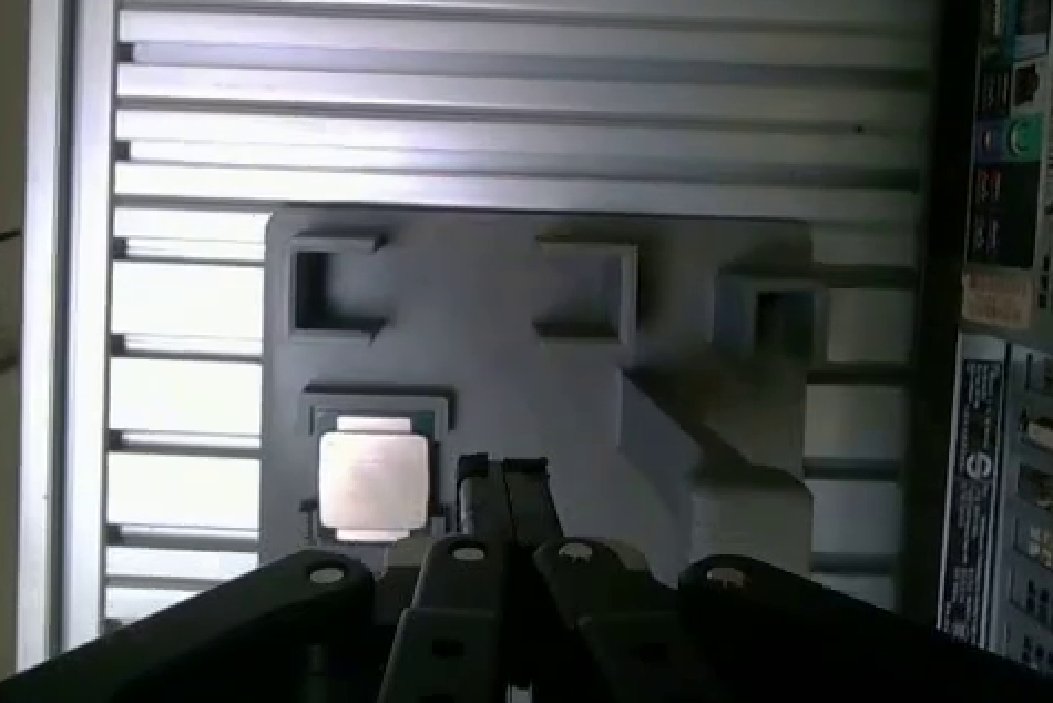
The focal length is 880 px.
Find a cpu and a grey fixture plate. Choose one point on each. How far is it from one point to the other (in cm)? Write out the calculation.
Cpu: at (371, 482), depth ≈ 33.7 cm
Grey fixture plate: at (455, 273), depth ≈ 34.9 cm
Difference in the image plane ≈ 8.6 cm
Depth difference = 34.9 - 33.7 = 1.2 cm
Distance = √(difference in the image plane² + depth difference²) = √(8.6² + 1.2²) = 8.7 cm
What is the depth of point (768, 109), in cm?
35.1
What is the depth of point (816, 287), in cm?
30.8
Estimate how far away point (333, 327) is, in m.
0.34
